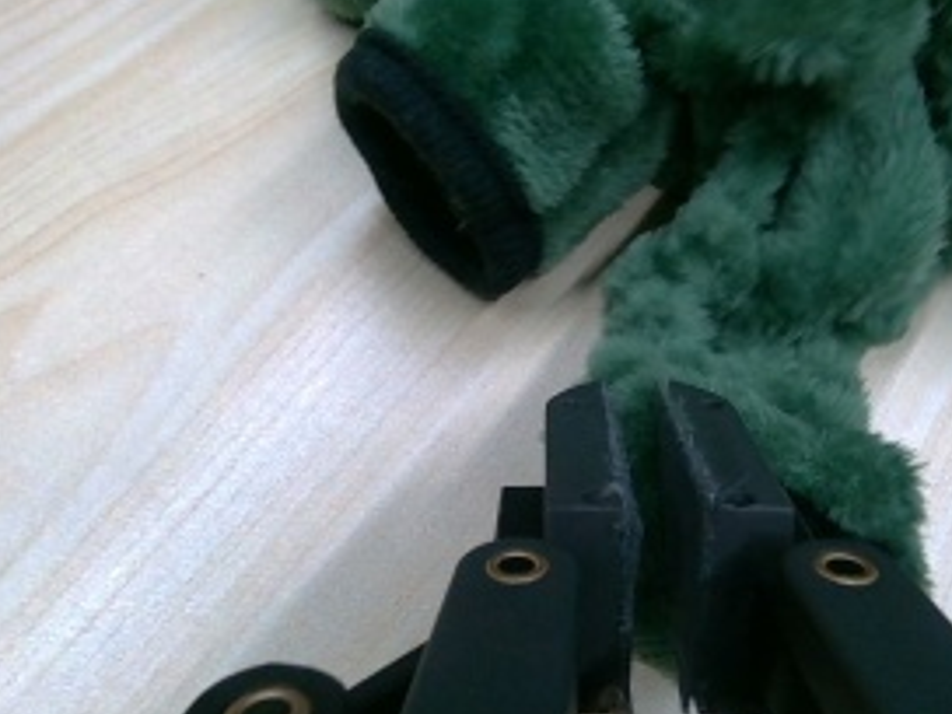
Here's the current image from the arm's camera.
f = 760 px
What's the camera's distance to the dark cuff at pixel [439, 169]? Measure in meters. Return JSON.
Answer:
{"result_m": 0.120}
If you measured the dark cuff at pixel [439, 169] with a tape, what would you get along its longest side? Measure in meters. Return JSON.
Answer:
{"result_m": 0.045}
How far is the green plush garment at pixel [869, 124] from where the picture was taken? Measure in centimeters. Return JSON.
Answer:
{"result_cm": 11.6}
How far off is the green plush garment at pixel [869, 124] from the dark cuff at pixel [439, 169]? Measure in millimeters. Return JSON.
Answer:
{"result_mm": 67}
